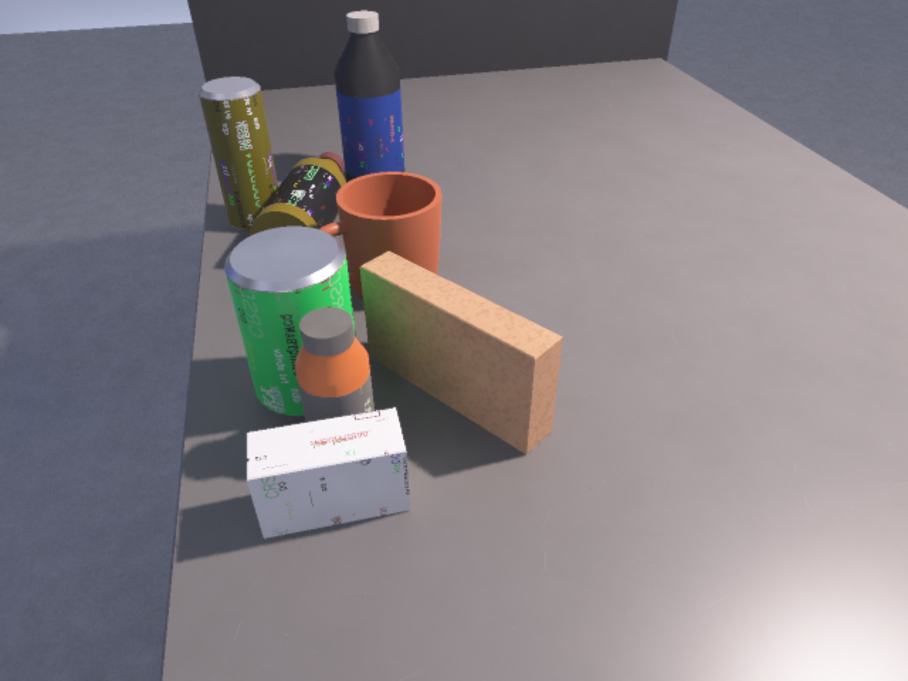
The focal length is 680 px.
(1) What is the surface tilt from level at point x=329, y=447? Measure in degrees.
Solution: 0
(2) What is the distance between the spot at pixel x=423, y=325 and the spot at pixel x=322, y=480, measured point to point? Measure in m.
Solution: 0.126
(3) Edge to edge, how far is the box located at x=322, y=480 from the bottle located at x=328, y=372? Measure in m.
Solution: 0.012
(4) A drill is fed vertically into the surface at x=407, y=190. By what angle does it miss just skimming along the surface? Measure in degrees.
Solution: 2
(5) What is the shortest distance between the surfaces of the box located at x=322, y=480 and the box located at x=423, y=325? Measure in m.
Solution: 0.060
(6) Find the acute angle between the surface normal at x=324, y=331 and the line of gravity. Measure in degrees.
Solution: 2
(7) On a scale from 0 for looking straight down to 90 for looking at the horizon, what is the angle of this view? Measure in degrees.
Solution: 52
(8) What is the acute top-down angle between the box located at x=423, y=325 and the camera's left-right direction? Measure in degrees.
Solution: 42
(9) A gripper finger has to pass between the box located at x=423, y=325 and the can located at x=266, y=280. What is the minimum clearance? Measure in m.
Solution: 0.014
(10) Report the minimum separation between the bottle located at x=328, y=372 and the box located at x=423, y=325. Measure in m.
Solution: 0.045
